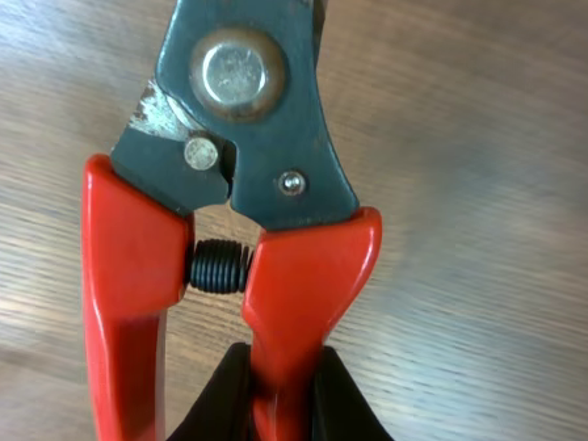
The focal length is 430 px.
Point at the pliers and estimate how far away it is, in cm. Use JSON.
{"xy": [225, 139], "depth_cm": 7.1}
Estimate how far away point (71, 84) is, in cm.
14.3
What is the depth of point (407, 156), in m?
0.145
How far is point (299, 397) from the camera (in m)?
0.081
